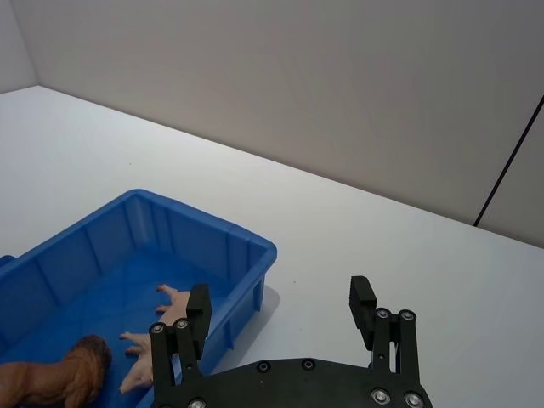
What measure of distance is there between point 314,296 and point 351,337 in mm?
54

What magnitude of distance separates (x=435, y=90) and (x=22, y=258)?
0.451 meters

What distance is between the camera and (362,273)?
1.215 ft

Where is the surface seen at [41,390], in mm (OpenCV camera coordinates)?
(-143, 116, 207)

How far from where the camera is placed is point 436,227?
438 mm

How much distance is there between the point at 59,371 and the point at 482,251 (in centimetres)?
44.3

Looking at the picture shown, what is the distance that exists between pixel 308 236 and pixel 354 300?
251 millimetres

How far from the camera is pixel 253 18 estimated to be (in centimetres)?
45.9

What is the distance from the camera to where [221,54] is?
51.1cm

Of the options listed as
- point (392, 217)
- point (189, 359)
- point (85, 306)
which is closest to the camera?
point (189, 359)

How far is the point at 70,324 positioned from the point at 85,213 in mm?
174

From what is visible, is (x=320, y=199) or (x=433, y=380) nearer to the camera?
(x=433, y=380)

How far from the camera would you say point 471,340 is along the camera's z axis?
1.016 feet

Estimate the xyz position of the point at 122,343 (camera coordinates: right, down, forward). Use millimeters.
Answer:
(-127, 120, 285)

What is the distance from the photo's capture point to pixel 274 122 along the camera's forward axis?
52.7 cm

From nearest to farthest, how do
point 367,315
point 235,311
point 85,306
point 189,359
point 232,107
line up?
1. point 189,359
2. point 367,315
3. point 235,311
4. point 85,306
5. point 232,107

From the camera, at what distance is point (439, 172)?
1.431 ft

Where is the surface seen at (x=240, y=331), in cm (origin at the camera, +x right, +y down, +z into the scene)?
(-2.7, 11.4, 30.1)

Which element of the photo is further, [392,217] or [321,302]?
[392,217]

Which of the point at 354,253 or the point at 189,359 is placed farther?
the point at 354,253

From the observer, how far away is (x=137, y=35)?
1.871ft

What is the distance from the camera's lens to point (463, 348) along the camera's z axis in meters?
0.303

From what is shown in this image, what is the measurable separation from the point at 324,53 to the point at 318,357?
0.363m
